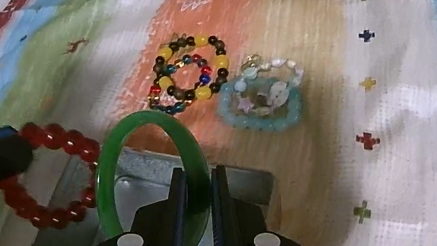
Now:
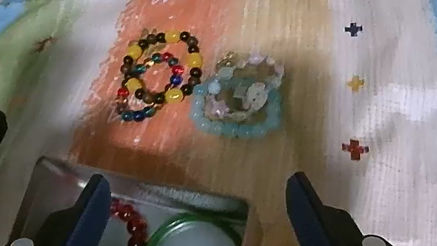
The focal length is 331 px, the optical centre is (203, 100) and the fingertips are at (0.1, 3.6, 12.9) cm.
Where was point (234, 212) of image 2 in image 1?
[257, 197]
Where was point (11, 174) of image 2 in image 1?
[42, 164]
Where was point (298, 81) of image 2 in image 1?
[316, 81]
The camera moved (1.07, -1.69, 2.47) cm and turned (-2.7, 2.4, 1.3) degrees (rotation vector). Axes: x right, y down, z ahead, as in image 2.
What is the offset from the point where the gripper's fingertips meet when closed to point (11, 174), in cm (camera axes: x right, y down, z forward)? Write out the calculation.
Same point in image 1: (42, 164)
Lens distortion: too large to triangulate
Depth by eye: about 26.5 cm
Right of the camera: about -18.0 cm
Down from the camera: about 6.9 cm
Offset = (right, down, depth) - fingertips = (-18.0, 6.9, 26.5) - (0.1, 3.6, 12.9) = (-18.1, 3.3, 13.6) cm
Between the fingers? no
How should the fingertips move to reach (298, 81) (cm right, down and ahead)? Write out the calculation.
Same point in image 1: (316, 81)
Lens distortion: small
With the camera's turn undone = (316, 81) rotated by (2.7, -2.4, -1.3) degrees = (301, 63)
Parallax in y = 63 - 81 = -18 px
Pixels from centre = 63 - 100 = -37 px
Depth = (focal length * move down - pixels from centre * move ahead) / parallax = (331 * (-1.69) - (-37) * 2.47) / (-18) = (-559.39 - (-91.39)) / (-18) = -468 / (-18) = 26.0 cm
Right of the camera: about 7.7 cm
Down from the camera: about -1.6 cm
Offset = (right, down, depth) - fingertips = (7.7, -1.6, 26.0) - (0.1, 3.6, 12.9) = (7.6, -5.2, 13.1) cm
Between the fingers? no
